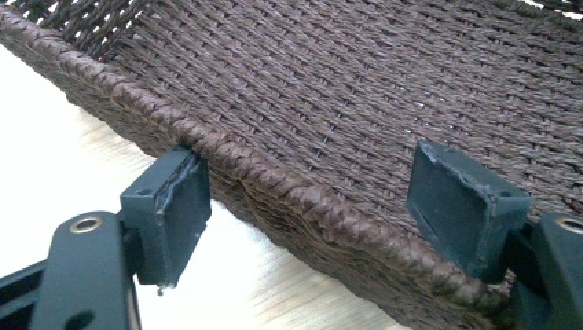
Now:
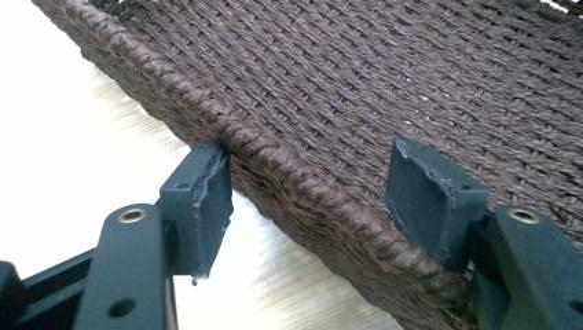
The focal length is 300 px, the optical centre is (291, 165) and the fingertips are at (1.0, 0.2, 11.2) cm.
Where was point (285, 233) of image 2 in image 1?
[283, 247]
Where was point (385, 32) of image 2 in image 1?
[372, 44]
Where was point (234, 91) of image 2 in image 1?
[230, 120]
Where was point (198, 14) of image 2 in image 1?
[184, 46]
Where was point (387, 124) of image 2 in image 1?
[388, 135]
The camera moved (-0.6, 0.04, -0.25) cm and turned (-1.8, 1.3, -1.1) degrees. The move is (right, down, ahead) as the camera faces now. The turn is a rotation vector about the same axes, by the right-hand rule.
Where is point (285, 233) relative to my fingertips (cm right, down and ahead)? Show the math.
Same point in image 1: (283, 247)
Lens distortion: small
Without the rotation = (283, 247) rotated by (1.8, -1.3, 1.1) degrees = (275, 237)
Disparity in x = 275 − 285 = -10 px
Pixels from centre = 275 − 291 = -16 px
Depth = (focal length × move right − pixels from centre × move ahead) ÷ disparity = (300 × (-0.6) − (-16) × (-0.25)) ÷ (-10) = (-180 − 4) ÷ (-10) = -184 ÷ (-10) = 18.4 cm
Right of the camera = (x − centre x) × depth ÷ focal length = (285 − 291) × 18.4 ÷ 300 = -0.4 cm
Down from the camera = (y − centre y) × depth ÷ focal length = (233 − 165) × 18.4 ÷ 300 = 4.2 cm
From the fingertips = (right, down, depth) − fingertips = (-0.4, 4.2, 18.4) − (1.0, 0.2, 11.2) = (-1.4, 4.0, 7.2) cm
Would the fingertips close on that exact spot? no
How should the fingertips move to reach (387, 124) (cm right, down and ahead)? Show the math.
Same point in image 1: (388, 135)
Lens distortion: small
Without the rotation = (388, 135) rotated by (1.8, -1.3, 1.1) degrees = (382, 127)
Disparity in x = 382 − 387 = -5 px, too small to triangulate
Depth by eye ≈ 20.1 cm
Right of the camera = (x − centre x) × depth ÷ focal length = (387 − 291) × 20.1 ÷ 300 = 6.4 cm
Down from the camera = (y − centre y) × depth ÷ focal length = (124 − 165) × 20.1 ÷ 300 = -2.7 cm
From the fingertips = (right, down, depth) − fingertips = (6.4, -2.7, 20.1) − (1.0, 0.2, 11.2) = (5.4, -2.9, 8.9) cm
Would the fingertips close on that exact spot? no
